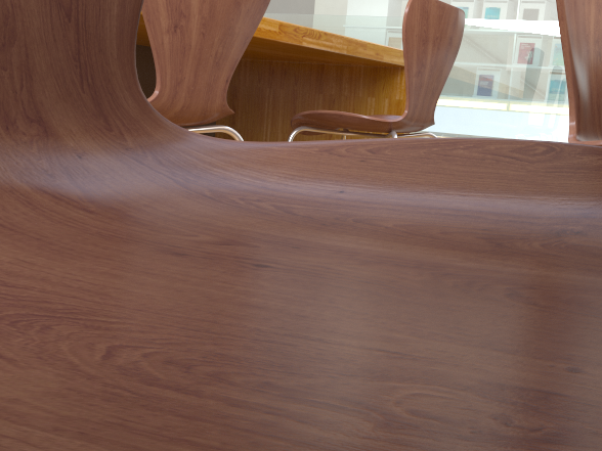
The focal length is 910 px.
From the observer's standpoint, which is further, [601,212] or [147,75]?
[147,75]

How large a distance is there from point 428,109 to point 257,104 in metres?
0.95

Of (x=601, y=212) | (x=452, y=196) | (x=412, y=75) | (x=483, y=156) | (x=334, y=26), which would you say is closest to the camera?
(x=601, y=212)

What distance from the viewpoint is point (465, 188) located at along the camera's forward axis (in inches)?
14.4

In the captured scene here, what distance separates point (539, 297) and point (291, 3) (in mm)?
3038

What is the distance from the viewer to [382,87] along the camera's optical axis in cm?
292

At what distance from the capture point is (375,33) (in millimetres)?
3039

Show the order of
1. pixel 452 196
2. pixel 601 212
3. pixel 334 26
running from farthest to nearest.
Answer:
pixel 334 26 > pixel 452 196 > pixel 601 212

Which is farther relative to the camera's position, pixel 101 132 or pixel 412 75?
pixel 412 75

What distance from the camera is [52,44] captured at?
0.32 meters

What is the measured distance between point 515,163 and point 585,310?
6.8 inches

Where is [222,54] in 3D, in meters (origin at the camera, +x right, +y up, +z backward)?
(-0.13, 0.28, -1.50)

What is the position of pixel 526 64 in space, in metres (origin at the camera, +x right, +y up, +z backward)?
(0.71, 0.51, -2.84)

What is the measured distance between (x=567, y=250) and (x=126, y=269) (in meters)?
0.15

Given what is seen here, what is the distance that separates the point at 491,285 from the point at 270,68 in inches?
115

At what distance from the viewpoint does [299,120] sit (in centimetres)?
232

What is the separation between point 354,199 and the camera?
36cm

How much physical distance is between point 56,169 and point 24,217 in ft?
0.14

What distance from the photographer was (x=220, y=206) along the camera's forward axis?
0.33 metres

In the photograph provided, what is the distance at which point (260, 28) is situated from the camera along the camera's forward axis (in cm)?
209

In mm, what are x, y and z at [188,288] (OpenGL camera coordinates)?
(-26, -15, -212)

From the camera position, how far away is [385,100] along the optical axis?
291 cm
